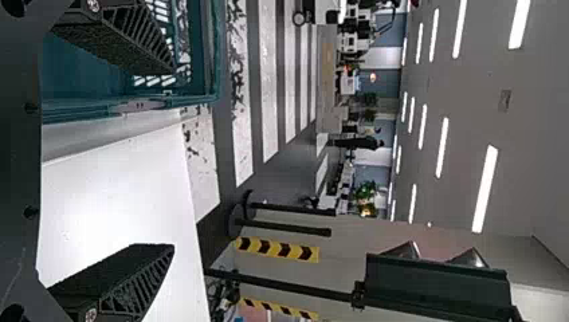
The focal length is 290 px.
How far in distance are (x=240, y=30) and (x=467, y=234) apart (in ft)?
9.458

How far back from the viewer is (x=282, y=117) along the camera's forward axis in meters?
3.928

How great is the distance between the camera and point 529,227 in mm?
2765

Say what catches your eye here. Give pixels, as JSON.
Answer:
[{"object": "crate wall", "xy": [201, 94]}]

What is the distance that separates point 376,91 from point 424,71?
500.7 centimetres

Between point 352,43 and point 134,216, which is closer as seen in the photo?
point 134,216

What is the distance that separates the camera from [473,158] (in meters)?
4.315

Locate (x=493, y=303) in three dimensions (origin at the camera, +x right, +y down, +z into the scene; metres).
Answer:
(1.079, 0.748, 1.491)

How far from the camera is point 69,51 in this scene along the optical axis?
363 mm

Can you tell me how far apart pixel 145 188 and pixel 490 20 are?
514.4 centimetres

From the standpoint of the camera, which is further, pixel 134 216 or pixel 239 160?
pixel 239 160

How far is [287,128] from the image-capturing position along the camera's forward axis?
4.273 metres

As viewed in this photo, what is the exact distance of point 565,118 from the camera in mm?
2380

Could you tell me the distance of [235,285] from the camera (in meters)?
2.686

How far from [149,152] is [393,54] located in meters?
14.225

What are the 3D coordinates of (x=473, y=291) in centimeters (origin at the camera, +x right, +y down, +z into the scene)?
(99.2, 69.8, 151.8)

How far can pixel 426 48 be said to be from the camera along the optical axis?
27.759 ft
